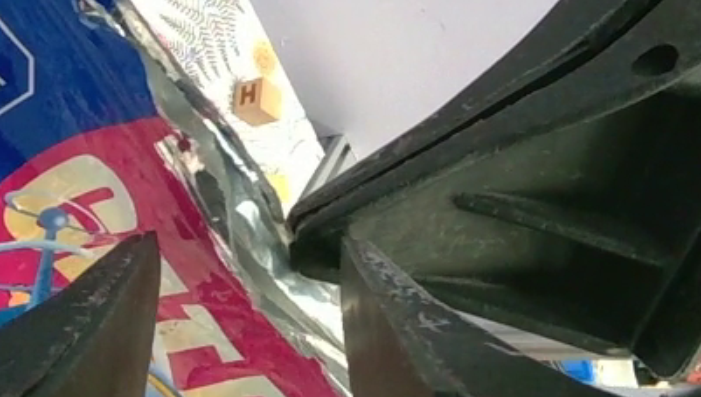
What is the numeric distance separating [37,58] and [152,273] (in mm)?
47

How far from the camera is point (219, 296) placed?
0.526ft

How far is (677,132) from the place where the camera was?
0.17 m

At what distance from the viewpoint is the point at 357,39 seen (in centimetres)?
72.9

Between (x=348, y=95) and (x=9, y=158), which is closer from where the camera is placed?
(x=9, y=158)

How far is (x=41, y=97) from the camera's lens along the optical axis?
0.455 ft

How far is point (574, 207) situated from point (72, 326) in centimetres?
11.3

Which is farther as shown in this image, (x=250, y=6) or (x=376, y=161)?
(x=250, y=6)

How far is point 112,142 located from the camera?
141mm

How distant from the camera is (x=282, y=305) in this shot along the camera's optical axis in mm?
155

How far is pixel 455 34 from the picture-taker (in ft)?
2.29

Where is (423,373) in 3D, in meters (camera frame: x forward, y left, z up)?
(0.082, -0.007, -0.018)

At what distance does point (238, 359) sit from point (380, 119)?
2.035ft

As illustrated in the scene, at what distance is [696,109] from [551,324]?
5.4 centimetres

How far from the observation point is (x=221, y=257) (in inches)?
5.97

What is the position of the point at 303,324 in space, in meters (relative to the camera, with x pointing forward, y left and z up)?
(0.160, 0.010, -0.026)

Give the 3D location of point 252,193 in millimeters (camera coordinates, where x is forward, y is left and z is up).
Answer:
(143, 19, 1)

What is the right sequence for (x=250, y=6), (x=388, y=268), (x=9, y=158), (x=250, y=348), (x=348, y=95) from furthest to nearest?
(x=348, y=95), (x=250, y=6), (x=250, y=348), (x=9, y=158), (x=388, y=268)

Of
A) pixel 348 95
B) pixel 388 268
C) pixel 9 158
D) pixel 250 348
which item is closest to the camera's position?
pixel 388 268

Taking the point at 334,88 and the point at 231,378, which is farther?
the point at 334,88

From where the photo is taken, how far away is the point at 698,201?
16.2 cm

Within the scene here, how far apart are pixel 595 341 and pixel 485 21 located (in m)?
0.55

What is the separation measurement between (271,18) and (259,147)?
0.512 feet
